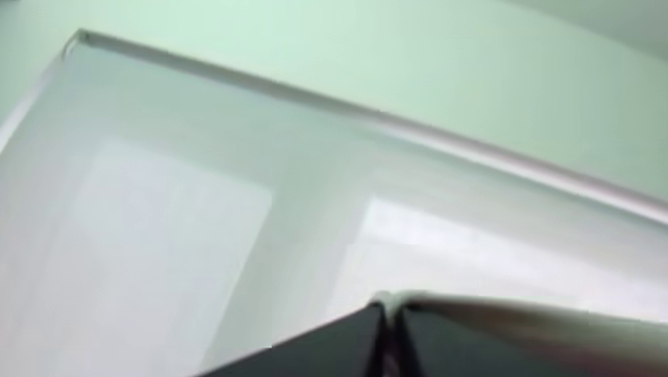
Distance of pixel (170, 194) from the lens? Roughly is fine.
Somewhere near 32 inches.

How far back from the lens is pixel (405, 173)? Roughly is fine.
I'd say 34 inches.

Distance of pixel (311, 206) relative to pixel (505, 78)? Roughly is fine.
roughly 17 inches

